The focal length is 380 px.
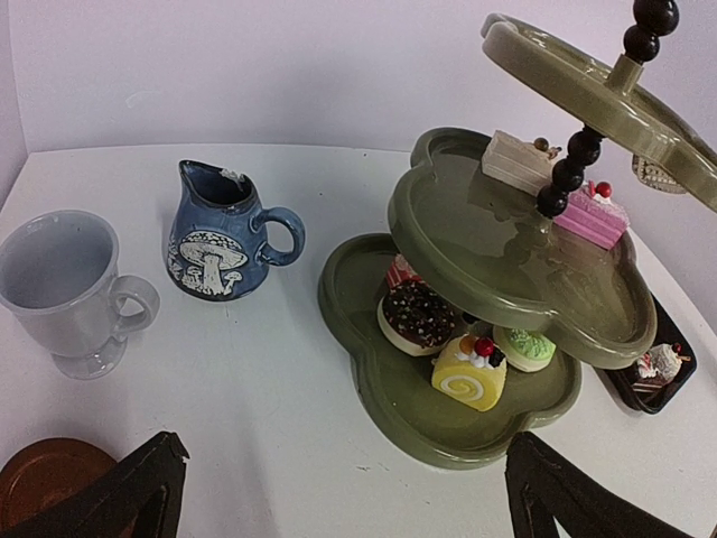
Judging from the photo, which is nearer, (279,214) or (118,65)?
(279,214)

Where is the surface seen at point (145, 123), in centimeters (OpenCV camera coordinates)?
(-27.1, -18.5, 44.1)

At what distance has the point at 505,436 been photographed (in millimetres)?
272

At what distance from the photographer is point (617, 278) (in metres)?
0.250

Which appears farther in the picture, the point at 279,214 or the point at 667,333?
the point at 667,333

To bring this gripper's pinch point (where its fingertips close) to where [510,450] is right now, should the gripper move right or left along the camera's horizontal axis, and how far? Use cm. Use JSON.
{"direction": "right", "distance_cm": 4.6}

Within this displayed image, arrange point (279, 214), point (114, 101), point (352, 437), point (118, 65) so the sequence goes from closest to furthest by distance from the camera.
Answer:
point (352, 437) → point (279, 214) → point (118, 65) → point (114, 101)

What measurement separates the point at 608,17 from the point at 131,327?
2.907 ft

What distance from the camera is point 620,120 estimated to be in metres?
0.121

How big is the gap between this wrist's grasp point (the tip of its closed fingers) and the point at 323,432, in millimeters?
175

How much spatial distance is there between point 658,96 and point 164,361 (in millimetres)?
1031

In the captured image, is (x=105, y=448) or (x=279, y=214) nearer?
(x=105, y=448)

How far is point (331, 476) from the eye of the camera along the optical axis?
0.230 meters

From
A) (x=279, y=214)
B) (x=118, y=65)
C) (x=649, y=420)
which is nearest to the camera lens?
(x=279, y=214)

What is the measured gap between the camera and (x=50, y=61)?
0.325 metres

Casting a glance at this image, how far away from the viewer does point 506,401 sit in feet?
0.986

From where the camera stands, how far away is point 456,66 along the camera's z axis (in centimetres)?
53.1

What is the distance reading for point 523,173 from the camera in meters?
0.289

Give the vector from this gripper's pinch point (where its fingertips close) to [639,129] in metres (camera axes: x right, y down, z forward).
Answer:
(0.120, -0.107, 0.026)

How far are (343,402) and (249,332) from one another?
0.093 m

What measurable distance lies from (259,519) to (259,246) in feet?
0.668

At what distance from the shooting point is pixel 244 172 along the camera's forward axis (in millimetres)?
451

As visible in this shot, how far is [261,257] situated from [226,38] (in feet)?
0.977

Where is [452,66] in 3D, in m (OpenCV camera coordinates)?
(0.162, -0.304, 0.528)

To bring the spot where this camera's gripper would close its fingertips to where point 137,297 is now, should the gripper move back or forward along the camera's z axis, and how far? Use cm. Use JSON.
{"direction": "forward", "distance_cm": 10.3}

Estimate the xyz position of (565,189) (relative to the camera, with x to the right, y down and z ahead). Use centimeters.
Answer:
(15.0, -5.0, 23.2)

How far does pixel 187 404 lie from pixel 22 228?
0.164 m
